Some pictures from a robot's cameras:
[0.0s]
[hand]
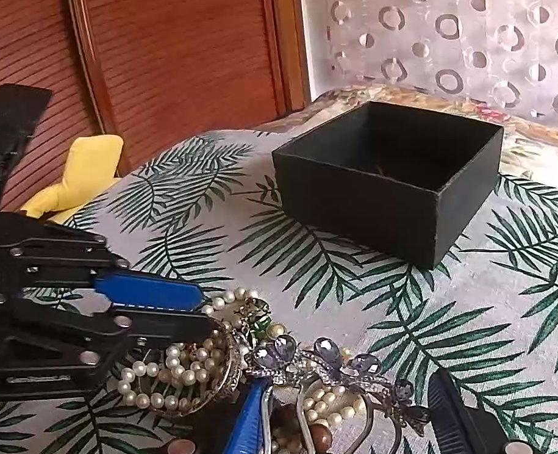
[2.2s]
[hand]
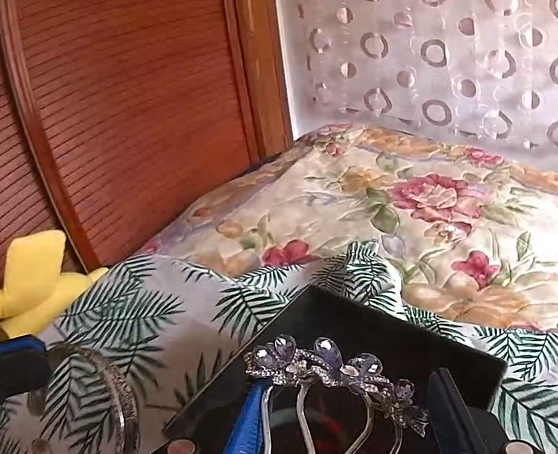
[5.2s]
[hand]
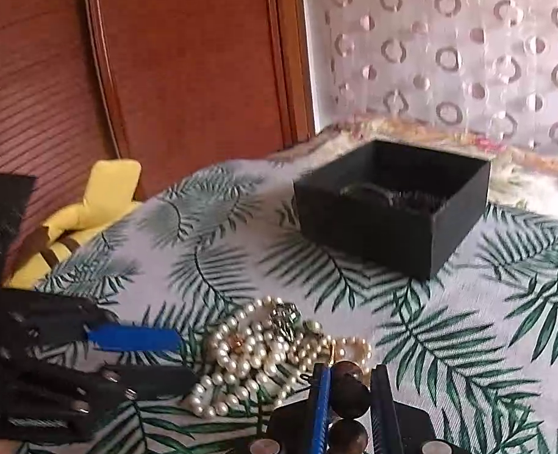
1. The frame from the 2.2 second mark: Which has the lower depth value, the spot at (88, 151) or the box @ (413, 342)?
the box @ (413, 342)
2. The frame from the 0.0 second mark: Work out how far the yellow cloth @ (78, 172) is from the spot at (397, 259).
around 608 mm
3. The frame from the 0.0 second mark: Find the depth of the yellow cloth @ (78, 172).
around 620 mm
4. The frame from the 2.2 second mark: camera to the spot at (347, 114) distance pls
around 2087 mm
